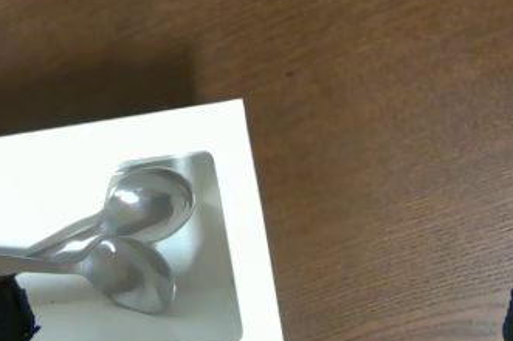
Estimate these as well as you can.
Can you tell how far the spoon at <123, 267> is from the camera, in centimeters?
27.6 cm.
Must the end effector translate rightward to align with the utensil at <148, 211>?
Nope.
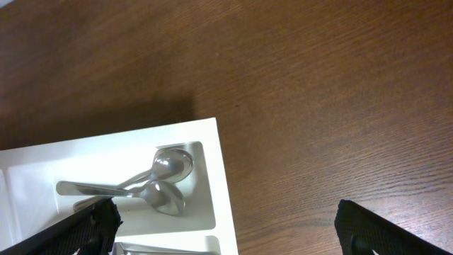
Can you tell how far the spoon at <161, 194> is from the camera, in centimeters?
27.7 cm.
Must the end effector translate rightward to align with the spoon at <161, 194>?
Nope.
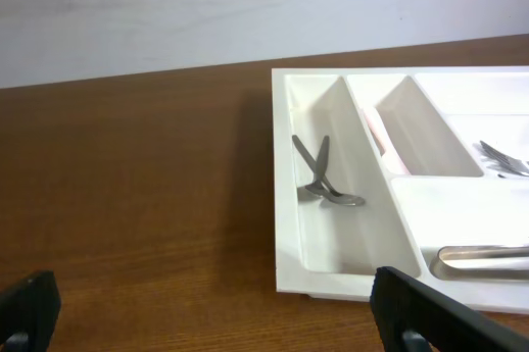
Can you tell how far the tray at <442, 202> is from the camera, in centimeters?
28.1 cm.
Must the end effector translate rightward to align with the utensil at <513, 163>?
Yep.
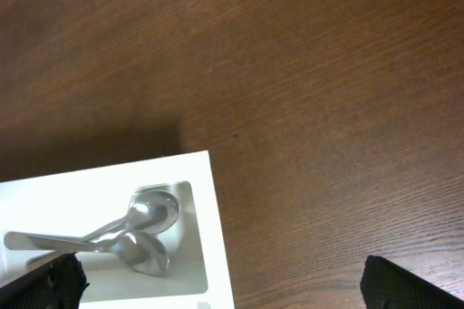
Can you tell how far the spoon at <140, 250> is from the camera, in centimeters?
27.5 cm.
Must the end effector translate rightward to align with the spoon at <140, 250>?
Nope.
